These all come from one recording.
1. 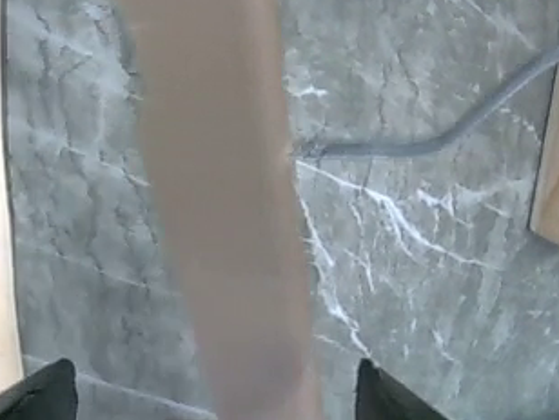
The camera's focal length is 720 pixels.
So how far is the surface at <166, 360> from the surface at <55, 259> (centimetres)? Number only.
6.0
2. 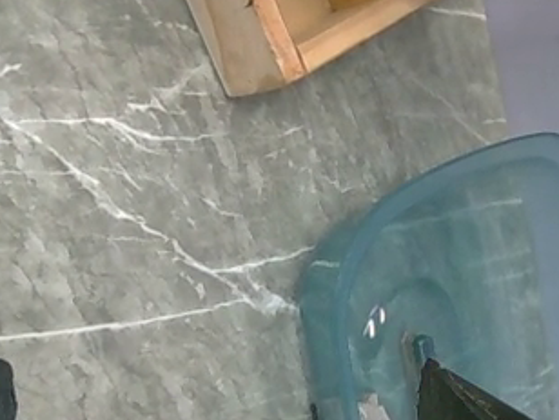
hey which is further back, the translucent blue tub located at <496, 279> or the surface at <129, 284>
translucent blue tub located at <496, 279>
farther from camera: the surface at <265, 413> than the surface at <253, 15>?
yes
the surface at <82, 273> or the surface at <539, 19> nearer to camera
surface at <82, 273>
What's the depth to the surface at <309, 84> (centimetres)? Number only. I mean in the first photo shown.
25.7
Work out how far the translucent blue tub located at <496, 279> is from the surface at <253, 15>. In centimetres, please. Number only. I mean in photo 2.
32.8
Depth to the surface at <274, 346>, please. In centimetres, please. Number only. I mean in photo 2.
44.2
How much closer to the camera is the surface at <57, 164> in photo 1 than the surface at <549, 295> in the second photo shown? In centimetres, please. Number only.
39.9
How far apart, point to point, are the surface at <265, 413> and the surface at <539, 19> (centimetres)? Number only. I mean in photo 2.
35.0
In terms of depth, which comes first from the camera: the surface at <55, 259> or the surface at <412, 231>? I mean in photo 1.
surface at <55, 259>
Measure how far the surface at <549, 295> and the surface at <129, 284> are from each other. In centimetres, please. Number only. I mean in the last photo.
40.2
